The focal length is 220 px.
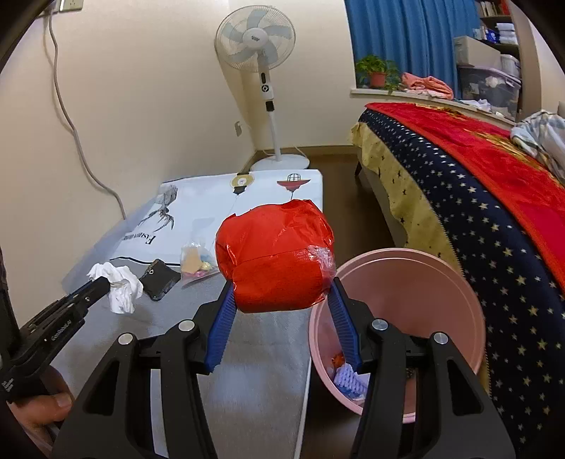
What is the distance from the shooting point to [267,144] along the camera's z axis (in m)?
1.525

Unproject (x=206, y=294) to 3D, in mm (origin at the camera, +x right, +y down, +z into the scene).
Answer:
(-110, 91, 292)

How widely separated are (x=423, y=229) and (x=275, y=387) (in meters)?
0.372

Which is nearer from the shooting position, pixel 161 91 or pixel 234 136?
pixel 161 91

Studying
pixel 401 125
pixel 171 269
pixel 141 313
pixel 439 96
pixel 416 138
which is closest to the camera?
pixel 141 313

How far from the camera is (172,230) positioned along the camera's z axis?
439mm

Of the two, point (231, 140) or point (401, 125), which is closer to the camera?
point (401, 125)

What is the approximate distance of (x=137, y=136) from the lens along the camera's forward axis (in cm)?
47.1

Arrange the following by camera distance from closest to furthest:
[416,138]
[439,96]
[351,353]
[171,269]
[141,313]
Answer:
1. [351,353]
2. [141,313]
3. [171,269]
4. [416,138]
5. [439,96]

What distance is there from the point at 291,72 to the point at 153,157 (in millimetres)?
1118

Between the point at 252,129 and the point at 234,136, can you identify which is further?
the point at 252,129

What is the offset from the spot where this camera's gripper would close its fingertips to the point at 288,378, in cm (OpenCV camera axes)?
(0.6, 11.2, 5.6)

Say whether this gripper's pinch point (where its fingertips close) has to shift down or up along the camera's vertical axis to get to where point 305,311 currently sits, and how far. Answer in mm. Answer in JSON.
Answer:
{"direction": "down", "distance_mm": 59}

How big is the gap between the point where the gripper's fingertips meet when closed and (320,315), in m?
0.155

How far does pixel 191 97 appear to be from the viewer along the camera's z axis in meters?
0.717

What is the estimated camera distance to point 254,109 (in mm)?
1357

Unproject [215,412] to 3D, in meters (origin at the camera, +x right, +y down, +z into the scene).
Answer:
(-0.069, 0.188, 0.159)

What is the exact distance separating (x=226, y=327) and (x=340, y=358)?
407mm

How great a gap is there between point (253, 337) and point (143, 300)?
0.204 m

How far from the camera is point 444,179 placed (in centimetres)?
28.9

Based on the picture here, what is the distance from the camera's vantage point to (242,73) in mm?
1188

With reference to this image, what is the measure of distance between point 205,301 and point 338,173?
3.987ft

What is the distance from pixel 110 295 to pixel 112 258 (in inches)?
12.43

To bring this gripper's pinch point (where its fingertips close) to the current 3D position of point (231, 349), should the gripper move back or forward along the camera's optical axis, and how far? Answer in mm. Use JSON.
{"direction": "forward", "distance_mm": 93}

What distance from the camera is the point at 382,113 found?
646 millimetres

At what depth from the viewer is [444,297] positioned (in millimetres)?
260

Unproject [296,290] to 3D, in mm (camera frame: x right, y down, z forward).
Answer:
(7, 29, 107)
